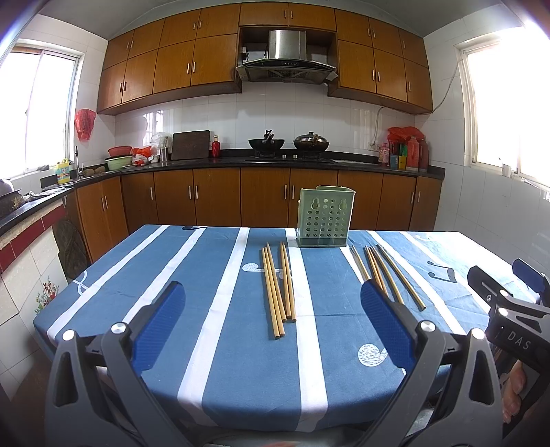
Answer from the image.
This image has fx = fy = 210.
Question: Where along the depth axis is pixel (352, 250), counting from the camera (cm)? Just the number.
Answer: 49.5

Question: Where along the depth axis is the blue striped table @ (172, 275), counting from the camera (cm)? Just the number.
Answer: 36.5

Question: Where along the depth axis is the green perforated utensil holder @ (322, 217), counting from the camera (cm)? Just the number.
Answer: 48.7

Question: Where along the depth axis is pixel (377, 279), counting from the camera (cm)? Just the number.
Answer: 36.5

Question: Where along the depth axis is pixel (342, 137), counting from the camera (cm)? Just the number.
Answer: 196.5

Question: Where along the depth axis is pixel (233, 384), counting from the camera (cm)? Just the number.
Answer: 17.8

